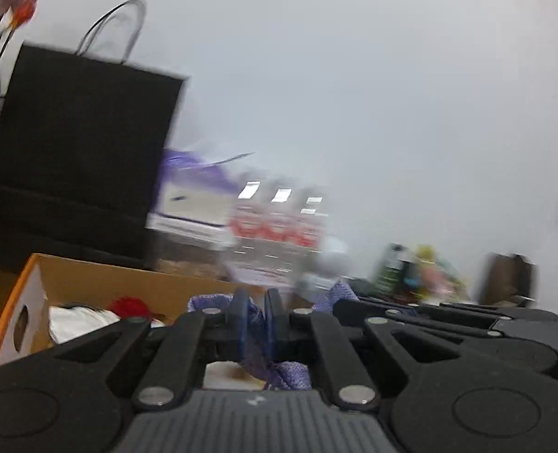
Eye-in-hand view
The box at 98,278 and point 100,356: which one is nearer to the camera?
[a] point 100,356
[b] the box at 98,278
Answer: [a] point 100,356
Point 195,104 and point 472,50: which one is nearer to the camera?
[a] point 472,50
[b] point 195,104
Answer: [b] point 195,104
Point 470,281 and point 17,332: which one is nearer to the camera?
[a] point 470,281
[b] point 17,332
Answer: [b] point 17,332
